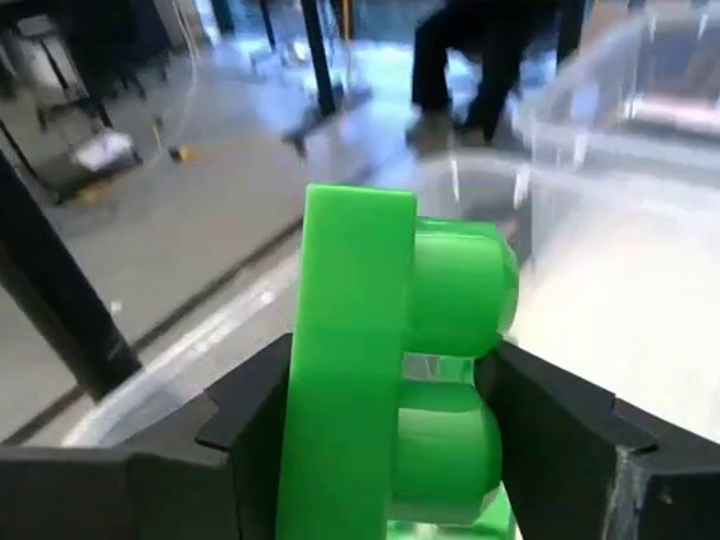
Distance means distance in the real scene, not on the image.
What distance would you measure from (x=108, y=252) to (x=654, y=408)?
2236mm

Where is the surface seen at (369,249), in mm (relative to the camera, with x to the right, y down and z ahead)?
(1, -3, 82)

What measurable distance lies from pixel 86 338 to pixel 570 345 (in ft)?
3.352

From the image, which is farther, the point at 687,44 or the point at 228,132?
the point at 228,132

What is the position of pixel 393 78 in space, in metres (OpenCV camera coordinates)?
(0.216, -1.247, 3.191)

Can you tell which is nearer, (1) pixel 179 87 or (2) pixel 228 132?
(2) pixel 228 132

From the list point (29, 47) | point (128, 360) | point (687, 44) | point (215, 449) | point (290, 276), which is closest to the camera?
point (215, 449)

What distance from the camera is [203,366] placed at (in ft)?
0.622

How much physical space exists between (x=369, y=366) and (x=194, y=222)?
7.432ft

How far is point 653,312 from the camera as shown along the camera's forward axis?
34.9 centimetres

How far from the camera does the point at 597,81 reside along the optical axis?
0.363 m

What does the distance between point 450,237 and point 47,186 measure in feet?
10.044

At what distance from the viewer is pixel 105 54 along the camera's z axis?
3.478m

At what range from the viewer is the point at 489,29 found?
6.610 ft

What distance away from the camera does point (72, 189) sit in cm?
257.0

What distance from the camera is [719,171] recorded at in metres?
0.229

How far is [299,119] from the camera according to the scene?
9.649ft

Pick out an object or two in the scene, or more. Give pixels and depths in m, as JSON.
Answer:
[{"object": "green block", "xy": [390, 375], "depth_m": 0.080}]
